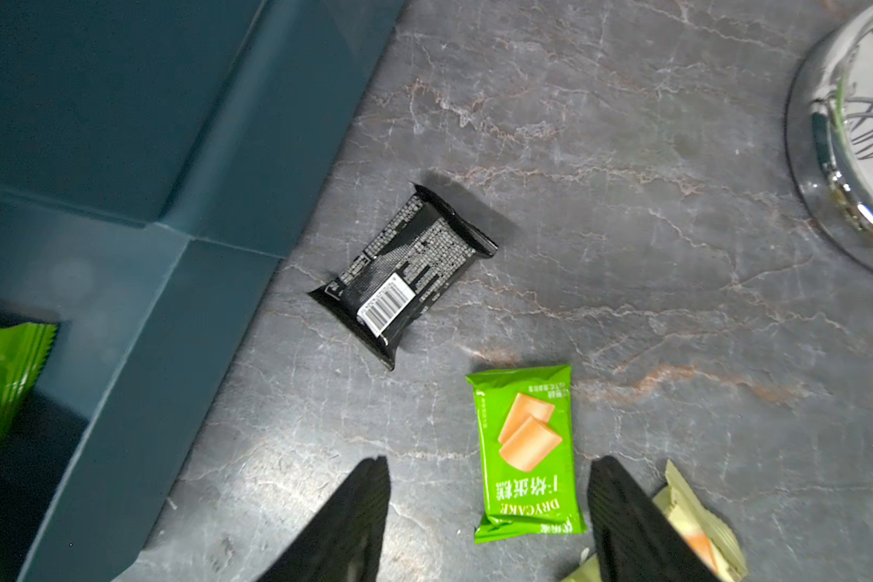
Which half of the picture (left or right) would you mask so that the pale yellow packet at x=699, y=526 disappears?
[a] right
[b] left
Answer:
a
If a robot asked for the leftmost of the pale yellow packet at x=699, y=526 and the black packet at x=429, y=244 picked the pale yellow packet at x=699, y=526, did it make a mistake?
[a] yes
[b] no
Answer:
a
